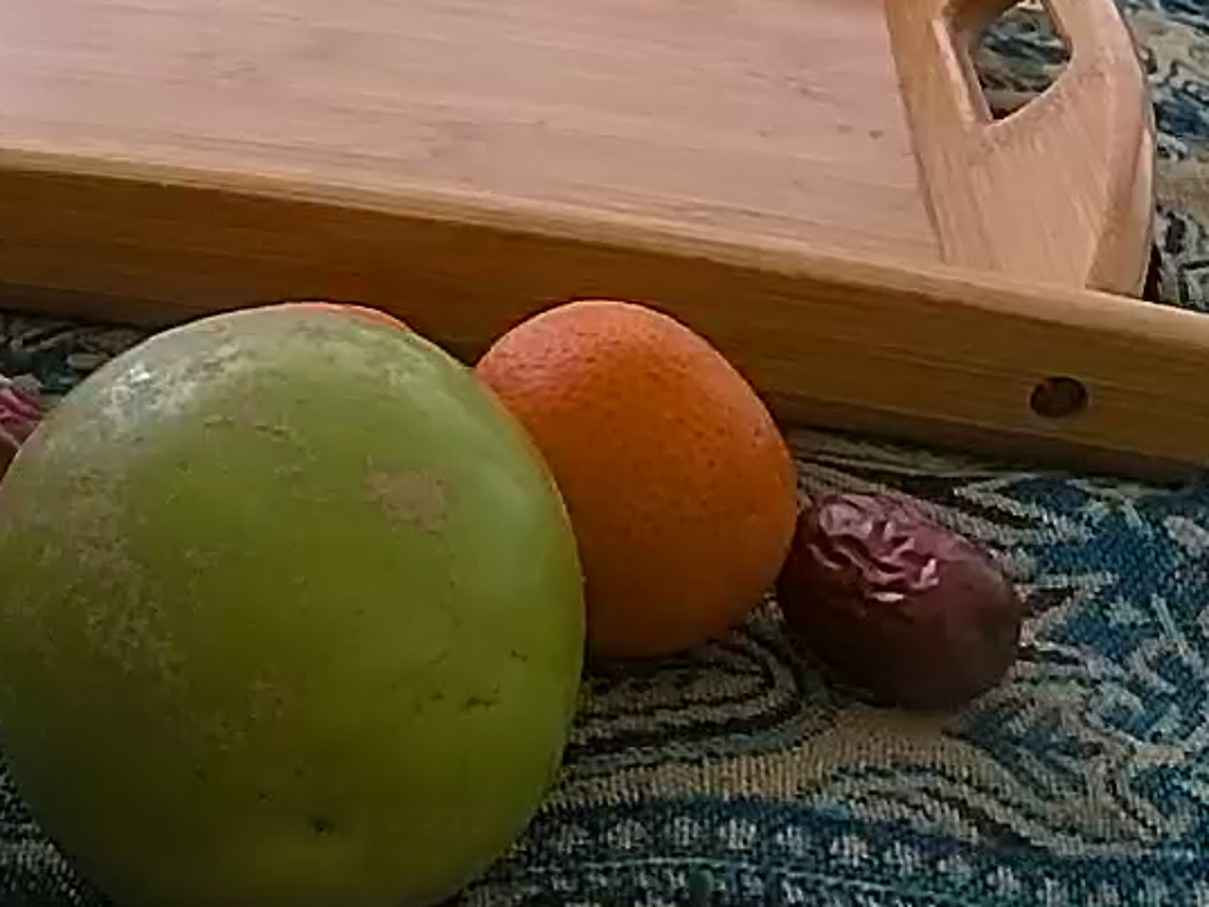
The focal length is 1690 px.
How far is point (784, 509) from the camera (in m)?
0.177
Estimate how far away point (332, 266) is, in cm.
22.3
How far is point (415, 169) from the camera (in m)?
0.272
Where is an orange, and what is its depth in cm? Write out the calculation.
Location: (665, 453)
Edges: (588, 303), (722, 630)
Apparent size = sqrt((722 - 588)**2 + (630 - 303)**2) = 353 px
Physical size ~ 3.8 cm
Depth = focal length * physical size / apparent size = 1690 * 3.8 / 353 = 18.2 cm
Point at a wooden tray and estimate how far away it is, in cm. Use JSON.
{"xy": [140, 66], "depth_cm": 30.4}
